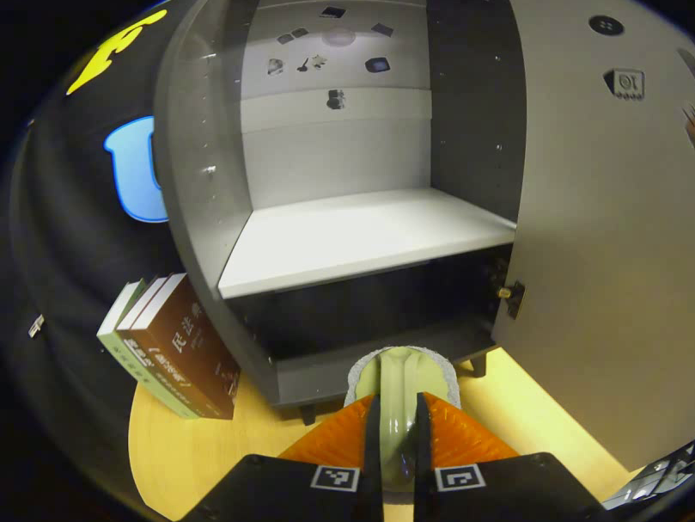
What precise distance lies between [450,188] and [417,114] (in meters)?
0.186

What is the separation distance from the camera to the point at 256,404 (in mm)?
435

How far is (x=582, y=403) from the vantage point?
0.184 m

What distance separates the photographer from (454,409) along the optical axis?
0.332ft

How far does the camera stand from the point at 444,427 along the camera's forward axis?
8.8 centimetres

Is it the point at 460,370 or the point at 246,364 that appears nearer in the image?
the point at 246,364

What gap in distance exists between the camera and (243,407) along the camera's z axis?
429 mm

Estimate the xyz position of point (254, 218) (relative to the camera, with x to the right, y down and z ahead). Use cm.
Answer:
(-15.7, -8.1, 43.7)

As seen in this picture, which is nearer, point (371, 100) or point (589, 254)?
point (589, 254)

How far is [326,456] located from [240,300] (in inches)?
10.46

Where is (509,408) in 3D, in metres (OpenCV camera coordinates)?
(0.264, 0.288, 0.343)

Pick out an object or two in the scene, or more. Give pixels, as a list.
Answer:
- tabletop [192,454]

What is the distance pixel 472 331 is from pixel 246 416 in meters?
0.438

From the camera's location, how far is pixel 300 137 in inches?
17.37

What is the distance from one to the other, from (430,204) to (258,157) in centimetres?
31.4

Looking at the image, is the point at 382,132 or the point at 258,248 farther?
the point at 382,132

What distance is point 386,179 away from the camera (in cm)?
51.0

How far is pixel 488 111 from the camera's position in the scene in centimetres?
29.9
